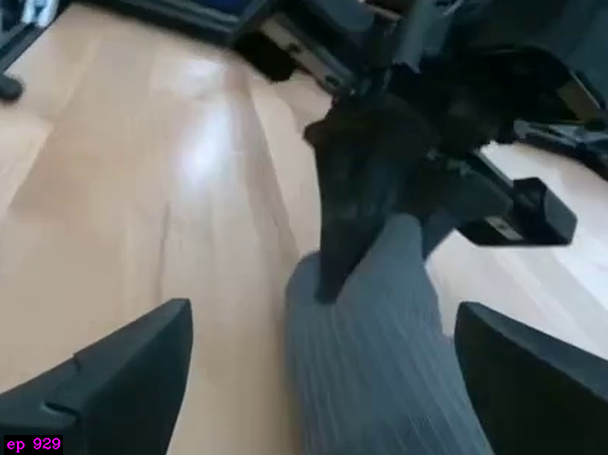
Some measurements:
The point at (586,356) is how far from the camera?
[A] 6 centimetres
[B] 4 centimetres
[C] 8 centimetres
C
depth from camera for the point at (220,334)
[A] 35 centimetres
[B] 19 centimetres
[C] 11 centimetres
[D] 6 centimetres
B
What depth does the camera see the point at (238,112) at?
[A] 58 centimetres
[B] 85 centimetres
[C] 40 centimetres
C
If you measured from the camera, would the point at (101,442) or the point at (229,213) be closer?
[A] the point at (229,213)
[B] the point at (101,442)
B
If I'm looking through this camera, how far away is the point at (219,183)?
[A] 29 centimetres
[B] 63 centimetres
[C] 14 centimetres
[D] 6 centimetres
A
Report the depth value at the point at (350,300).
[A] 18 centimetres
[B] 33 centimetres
A
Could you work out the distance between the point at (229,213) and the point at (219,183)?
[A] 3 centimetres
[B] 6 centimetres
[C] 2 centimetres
A
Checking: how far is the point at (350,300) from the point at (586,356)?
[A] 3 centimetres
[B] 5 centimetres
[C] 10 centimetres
C
